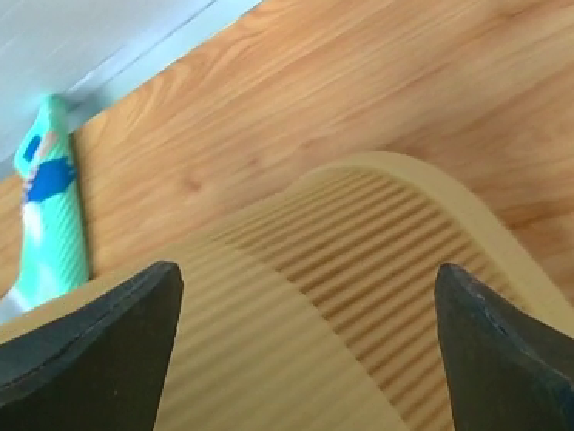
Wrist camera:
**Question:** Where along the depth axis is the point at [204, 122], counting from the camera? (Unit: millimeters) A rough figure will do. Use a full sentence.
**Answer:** The point at [204, 122] sits 433 mm from the camera.

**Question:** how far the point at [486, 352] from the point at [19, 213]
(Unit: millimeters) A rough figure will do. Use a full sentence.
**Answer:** In the real scene, the point at [486, 352] and the point at [19, 213] are separated by 529 mm, point to point.

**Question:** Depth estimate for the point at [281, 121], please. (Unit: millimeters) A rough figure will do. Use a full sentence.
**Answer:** The depth of the point at [281, 121] is 398 mm.

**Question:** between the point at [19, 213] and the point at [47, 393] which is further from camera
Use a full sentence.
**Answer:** From the camera's viewpoint, the farther of the point at [19, 213] and the point at [47, 393] is the point at [19, 213].

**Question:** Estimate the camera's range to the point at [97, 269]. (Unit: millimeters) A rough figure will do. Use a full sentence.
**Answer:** The point at [97, 269] is at a depth of 502 mm.

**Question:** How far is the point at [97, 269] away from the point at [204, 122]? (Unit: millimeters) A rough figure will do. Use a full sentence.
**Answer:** In the real scene, the point at [97, 269] and the point at [204, 122] are separated by 161 mm, point to point.

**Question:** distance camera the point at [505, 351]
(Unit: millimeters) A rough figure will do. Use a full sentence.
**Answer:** In camera coordinates, the point at [505, 351] has a depth of 92 mm.

